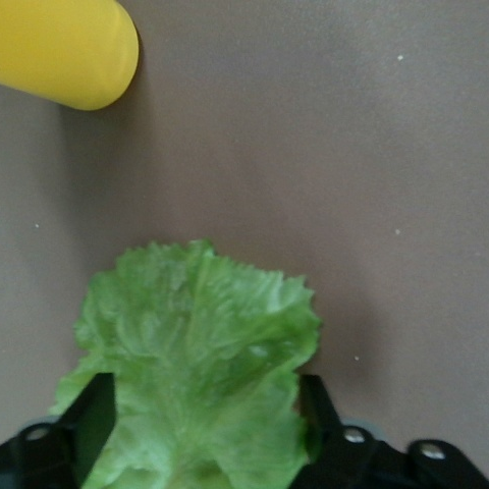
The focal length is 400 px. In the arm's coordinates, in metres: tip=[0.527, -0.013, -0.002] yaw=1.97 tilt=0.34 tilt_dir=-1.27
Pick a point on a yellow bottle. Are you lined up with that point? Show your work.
Yellow bottle: pixel (65, 51)
Spot straight below the gripper: (210, 389)
Offset right in the image ≈ -0.032 m
Offset up in the image ≈ 0.127 m
Image right, in the arm's axes = (cos(yaw), sin(yaw)) = (cos(1.97), sin(1.97)) = (-0.389, 0.921)
Image up, in the arm's axes = (-sin(yaw), cos(yaw)) = (-0.921, -0.389)
Move = offset right * image right + offset up * image up = -0.032 * (-0.389, 0.921) + 0.127 * (-0.921, -0.389) = (-0.105, -0.079) m
Target = tip + move = (0.527, -0.013) + (-0.105, -0.079) = (0.422, -0.092) m
Length of the move = sqrt((-0.105)^2 + (-0.079)^2) = 0.131 m
Lined up (within 0.02 m)? 0.131 >= 0.02, so no
